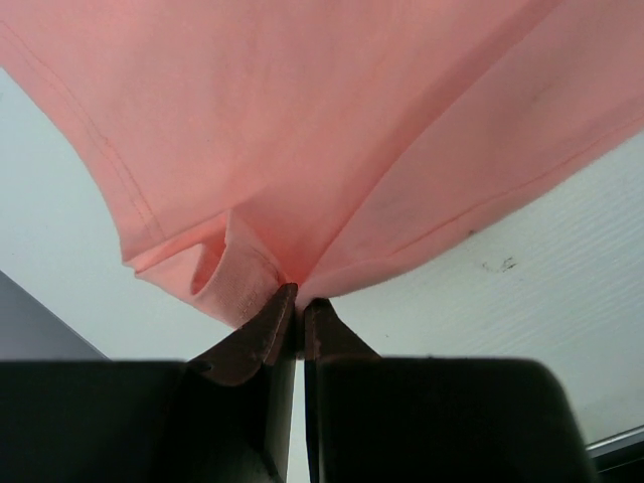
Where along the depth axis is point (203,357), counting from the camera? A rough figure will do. 8cm
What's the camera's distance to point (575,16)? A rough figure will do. 15cm
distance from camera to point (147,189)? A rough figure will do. 21cm
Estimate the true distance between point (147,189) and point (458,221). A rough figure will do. 16cm
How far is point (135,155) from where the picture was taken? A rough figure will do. 21cm
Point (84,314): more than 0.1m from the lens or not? yes
